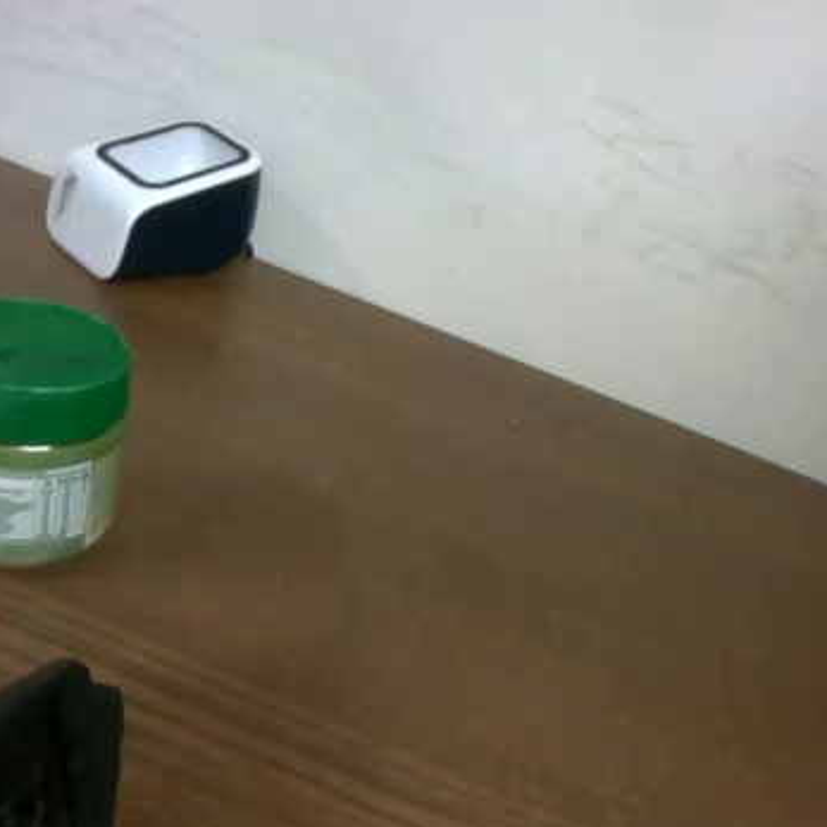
If this image is rotated 90 degrees counterclockwise, would the jar end up below or above the gripper?
=> below
If this photo were printed and then turned round through a full circle, which side would the jar be on, left or right?
=> left
